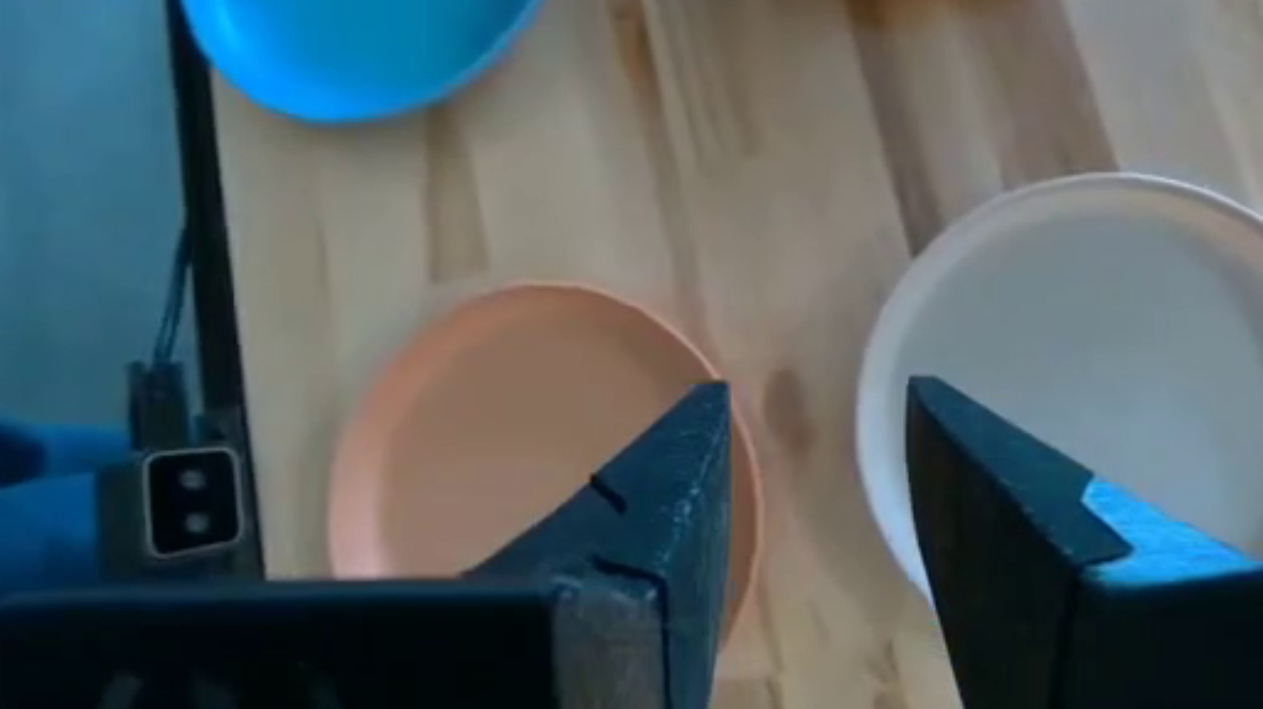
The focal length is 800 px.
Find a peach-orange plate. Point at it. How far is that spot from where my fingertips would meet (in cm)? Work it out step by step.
Where the fingertips would meet: at (823, 414), depth ≈ 10.9 cm
Peach-orange plate: at (537, 377), depth ≈ 35.0 cm
Forward = object depth − fingertip depth = 35.0 − 10.9 = 24.1 cm
Right of the fingertips ≈ -10.2 cm
Down from the fingertips ≈ 2.5 cm
Total distance = √(forward² + right² + down²) = √(24.1² + (-10.2)² + 2.5²) = 26.3 cm
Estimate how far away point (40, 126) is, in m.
1.404
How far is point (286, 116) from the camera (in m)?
0.395
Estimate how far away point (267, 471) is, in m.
0.370
